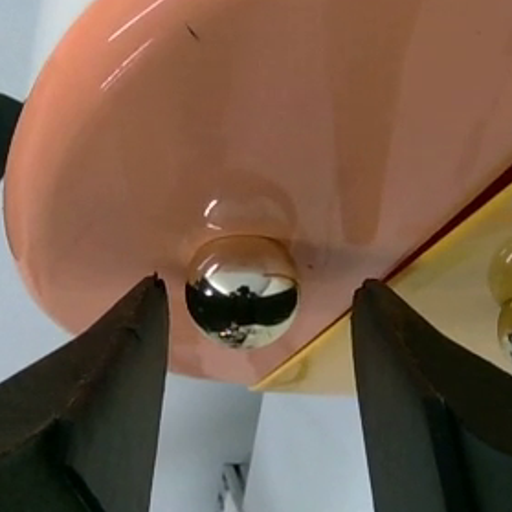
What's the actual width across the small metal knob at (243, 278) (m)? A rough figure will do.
0.02 metres
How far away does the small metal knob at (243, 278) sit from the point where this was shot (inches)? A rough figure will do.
5 inches
